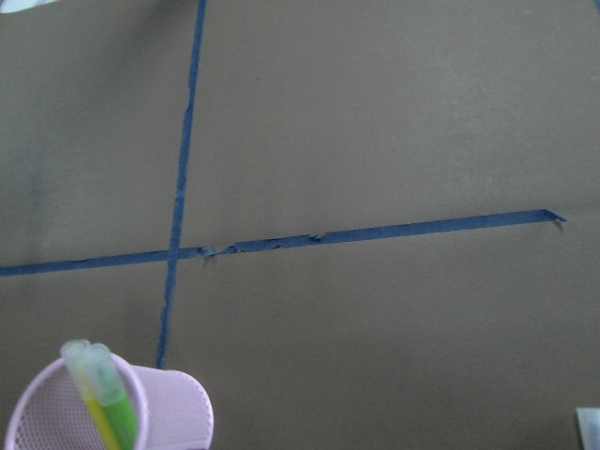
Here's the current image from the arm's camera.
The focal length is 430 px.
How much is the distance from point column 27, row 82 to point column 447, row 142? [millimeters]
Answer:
My estimate is 513mm.
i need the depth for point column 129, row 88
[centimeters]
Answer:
Maybe 49.2cm.
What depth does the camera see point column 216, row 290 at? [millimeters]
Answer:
It's roughly 366mm from the lens.
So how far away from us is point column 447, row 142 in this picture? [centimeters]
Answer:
Point column 447, row 142 sits about 36.7cm away.
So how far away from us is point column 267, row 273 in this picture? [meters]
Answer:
About 0.361m from the camera.
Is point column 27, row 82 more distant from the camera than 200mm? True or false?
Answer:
true
